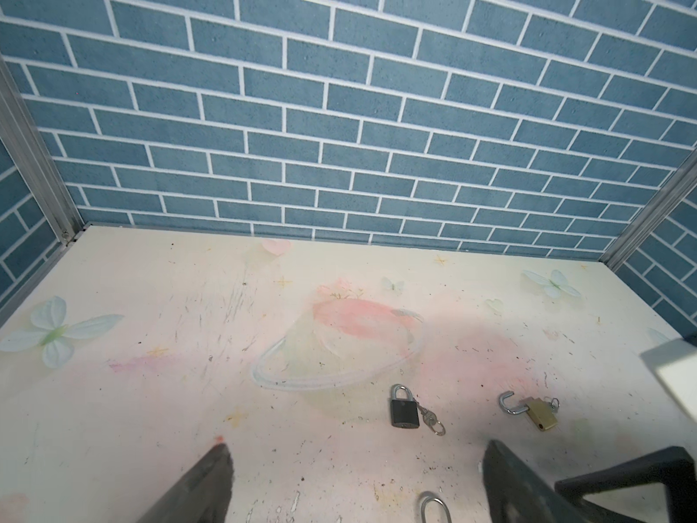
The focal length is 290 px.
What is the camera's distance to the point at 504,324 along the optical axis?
0.50 metres

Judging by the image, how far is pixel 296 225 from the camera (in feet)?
2.03

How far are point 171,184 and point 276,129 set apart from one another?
0.21 m

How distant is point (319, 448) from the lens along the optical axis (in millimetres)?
312

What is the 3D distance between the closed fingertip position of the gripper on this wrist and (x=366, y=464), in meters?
0.26

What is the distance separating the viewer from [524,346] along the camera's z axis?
471 mm

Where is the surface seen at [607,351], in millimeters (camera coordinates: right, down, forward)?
(455, 148, 492)

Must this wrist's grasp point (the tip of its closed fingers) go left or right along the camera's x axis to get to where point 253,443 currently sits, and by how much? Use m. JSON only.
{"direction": "left", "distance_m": 0.104}

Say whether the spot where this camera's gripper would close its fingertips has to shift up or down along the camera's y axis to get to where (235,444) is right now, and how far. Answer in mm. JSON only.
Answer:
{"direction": "down", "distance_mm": 124}

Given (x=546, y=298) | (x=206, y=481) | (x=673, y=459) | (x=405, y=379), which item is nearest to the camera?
(x=206, y=481)

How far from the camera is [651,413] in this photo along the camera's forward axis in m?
0.41

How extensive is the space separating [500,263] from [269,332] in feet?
1.69

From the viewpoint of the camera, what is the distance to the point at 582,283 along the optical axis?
63.7cm

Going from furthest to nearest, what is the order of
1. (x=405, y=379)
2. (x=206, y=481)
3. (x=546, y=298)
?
(x=546, y=298) > (x=405, y=379) > (x=206, y=481)

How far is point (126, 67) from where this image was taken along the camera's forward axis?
0.44 meters

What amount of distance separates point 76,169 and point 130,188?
7.5cm

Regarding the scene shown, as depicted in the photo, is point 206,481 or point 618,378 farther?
point 618,378

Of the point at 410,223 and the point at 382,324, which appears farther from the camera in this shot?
the point at 410,223

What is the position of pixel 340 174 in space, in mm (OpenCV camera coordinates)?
(-16, -148, 563)

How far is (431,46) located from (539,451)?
0.54 meters

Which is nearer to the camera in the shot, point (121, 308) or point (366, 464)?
point (366, 464)

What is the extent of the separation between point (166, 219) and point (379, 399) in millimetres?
506

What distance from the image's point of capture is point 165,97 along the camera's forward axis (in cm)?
46.7

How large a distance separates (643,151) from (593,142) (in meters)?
0.12

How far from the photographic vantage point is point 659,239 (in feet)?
2.19

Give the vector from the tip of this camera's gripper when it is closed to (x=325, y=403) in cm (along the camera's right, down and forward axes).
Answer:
(-3.0, 10.6, 26.2)

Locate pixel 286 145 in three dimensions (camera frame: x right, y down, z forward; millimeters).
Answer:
(-106, -184, 523)
